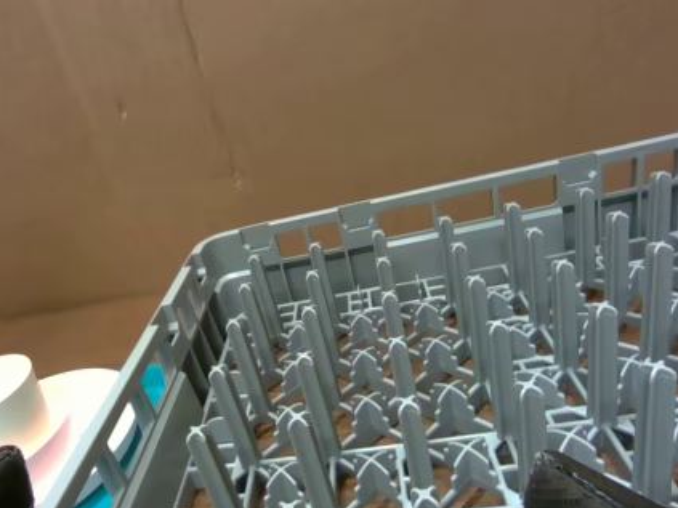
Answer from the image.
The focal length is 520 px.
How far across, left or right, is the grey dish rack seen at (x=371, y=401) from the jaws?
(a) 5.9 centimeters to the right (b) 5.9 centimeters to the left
(a) 5.9 centimeters to the right
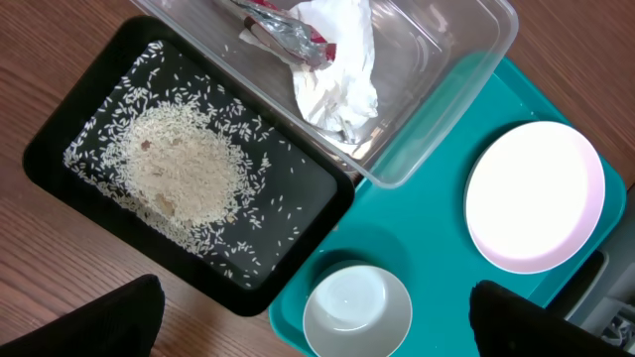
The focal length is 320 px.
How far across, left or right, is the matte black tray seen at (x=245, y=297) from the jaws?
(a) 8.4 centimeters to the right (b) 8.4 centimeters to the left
(b) 8.4 centimeters to the left
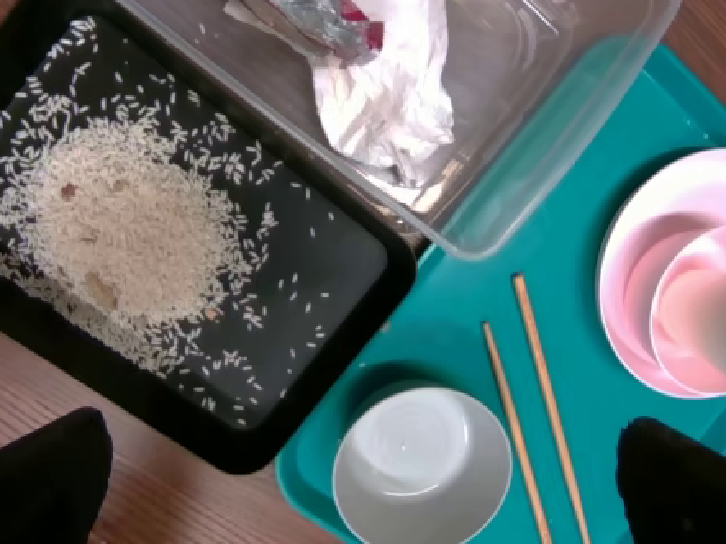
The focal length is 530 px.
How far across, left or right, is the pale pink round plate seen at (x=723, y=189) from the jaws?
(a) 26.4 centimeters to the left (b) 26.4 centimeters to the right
(b) 26.4 centimeters to the right
